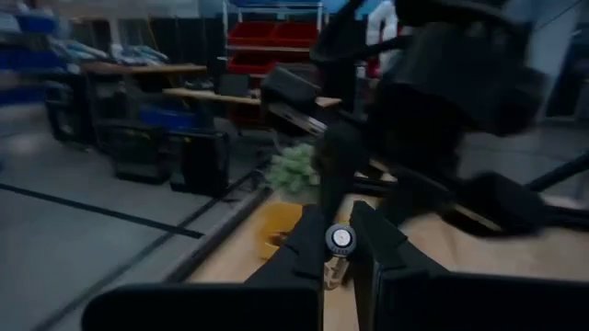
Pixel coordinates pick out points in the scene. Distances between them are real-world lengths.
Q: Measure the straight-line distance from the point at (121, 152) to the point at (98, 96). No need to be exact.
A: Just about 3 ft.
Q: Is it the case that the point at (121, 152) lies farther from the camera than the point at (64, 160)?
A: no
Q: Of the point at (98, 96) and the point at (119, 198), which lies nearer to the camera?
A: That would be the point at (119, 198).
Q: In this picture, how far from the camera is the point at (73, 149)? No need to be exact.
A: About 11 ft from the camera.
Q: Which sits further from the lens, the point at (285, 50) or the point at (211, 232)?
A: It would be the point at (285, 50).
